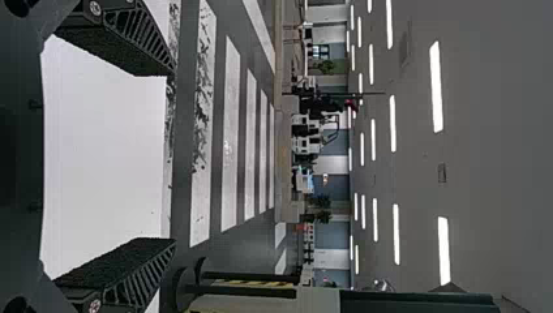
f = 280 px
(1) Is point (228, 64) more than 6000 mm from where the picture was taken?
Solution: Nope
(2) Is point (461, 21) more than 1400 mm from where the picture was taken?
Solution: Yep
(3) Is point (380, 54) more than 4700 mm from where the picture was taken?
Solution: Yep
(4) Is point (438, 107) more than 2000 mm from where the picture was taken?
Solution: Yep
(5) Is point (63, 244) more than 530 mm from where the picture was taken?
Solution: Nope
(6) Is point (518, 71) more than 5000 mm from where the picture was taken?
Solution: Nope
